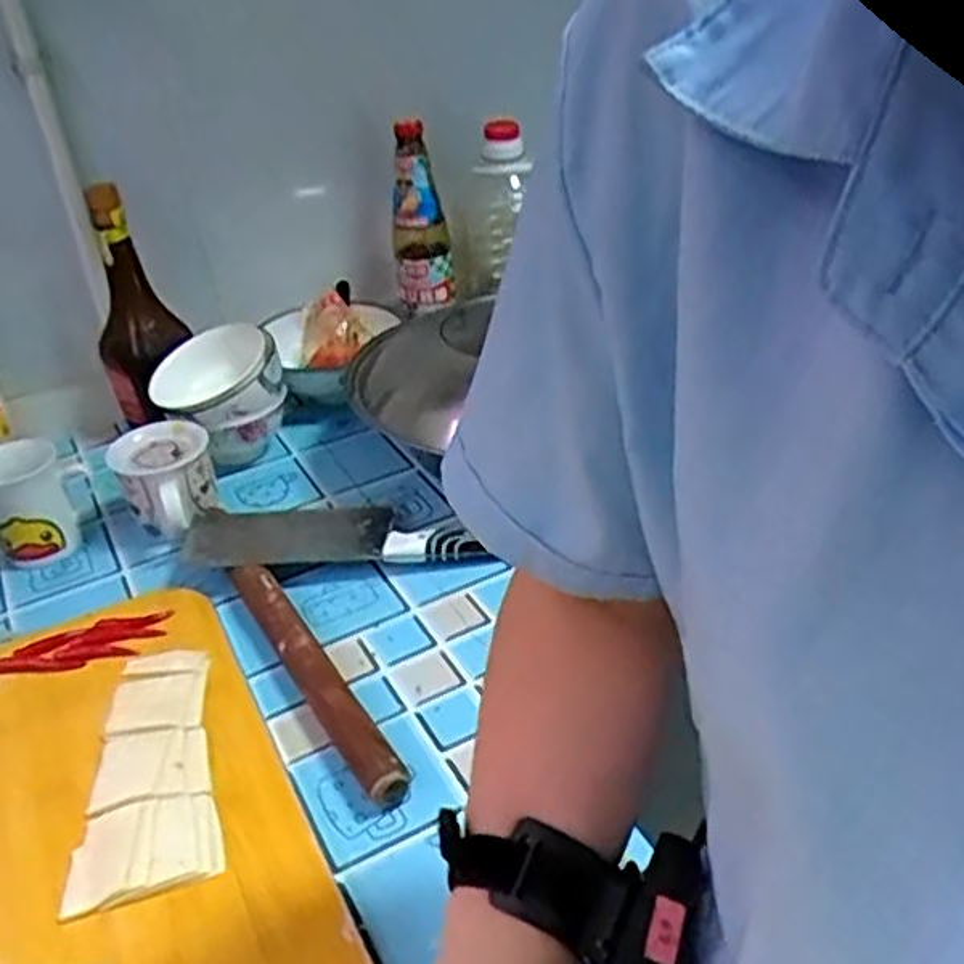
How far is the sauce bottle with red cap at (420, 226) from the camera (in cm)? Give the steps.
Edges: (404, 118), (432, 310)
True span ~ 22.3 cm
Span in the image = sqrt((432 - 404)**2 + (310 - 118)**2) = 194 px
Focal length ~ 950 px
Depth = focal length * true span / span in the image = 950 * 22.3 / 194 = 109.2 cm
